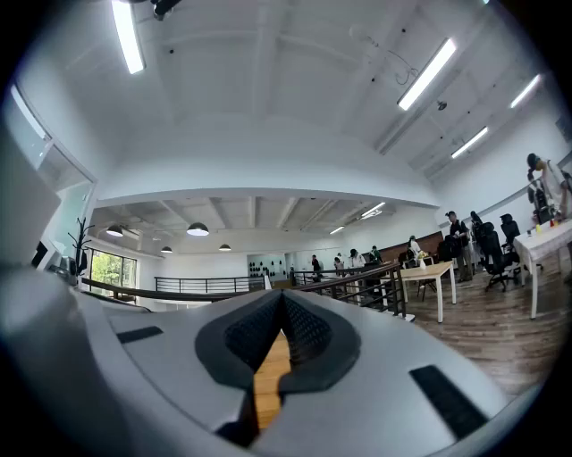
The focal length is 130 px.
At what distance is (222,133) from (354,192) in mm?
2423

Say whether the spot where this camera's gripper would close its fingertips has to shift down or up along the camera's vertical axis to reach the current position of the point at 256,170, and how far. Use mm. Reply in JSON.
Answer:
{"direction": "up", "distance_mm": 823}

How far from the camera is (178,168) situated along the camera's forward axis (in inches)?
61.66

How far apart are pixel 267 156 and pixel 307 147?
771 millimetres

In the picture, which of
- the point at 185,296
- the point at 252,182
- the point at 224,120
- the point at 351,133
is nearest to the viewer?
the point at 185,296

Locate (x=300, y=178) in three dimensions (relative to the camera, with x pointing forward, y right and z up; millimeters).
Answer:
(1906, 244, 673)

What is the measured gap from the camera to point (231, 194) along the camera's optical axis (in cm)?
176.1

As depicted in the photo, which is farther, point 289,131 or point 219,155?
point 289,131

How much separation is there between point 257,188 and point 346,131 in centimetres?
240.0

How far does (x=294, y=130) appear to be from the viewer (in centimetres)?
225.4

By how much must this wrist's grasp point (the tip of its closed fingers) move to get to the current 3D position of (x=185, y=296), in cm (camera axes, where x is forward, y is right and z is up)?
(104.3, -103.8, -71.1)

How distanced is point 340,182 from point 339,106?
1.522m

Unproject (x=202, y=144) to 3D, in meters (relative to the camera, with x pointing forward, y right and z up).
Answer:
(1.765, -1.290, 1.283)

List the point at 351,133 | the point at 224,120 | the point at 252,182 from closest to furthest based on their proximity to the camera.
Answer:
1. the point at 252,182
2. the point at 224,120
3. the point at 351,133

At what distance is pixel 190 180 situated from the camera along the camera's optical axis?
5.089ft

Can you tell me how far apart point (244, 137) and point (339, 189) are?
1.766 m

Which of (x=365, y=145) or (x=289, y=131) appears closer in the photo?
(x=289, y=131)

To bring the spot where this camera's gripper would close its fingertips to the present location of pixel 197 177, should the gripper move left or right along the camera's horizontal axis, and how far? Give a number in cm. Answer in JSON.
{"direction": "left", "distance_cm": 114.9}

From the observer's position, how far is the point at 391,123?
2091 millimetres

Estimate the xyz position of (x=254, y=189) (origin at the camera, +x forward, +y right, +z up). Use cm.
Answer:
(173.5, -39.3, 46.8)

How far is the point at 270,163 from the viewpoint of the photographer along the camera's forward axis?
188.4cm

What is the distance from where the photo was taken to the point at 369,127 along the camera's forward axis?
2.282 meters

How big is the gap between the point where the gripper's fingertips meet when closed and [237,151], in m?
2.206

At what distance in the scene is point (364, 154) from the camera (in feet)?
8.362

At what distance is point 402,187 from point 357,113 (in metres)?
1.963

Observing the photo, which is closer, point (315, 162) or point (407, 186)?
point (315, 162)

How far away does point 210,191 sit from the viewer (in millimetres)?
1633
